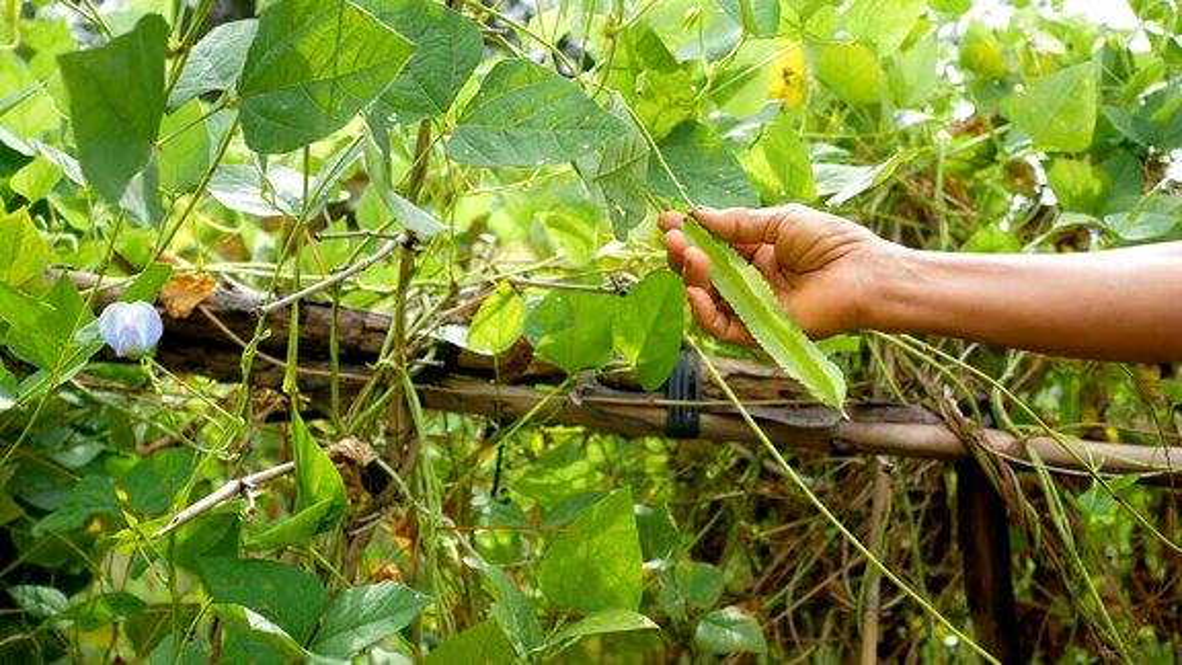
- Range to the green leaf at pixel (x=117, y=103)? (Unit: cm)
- Approx. 129.2cm
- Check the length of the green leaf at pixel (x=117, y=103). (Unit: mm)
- Approx. 100mm
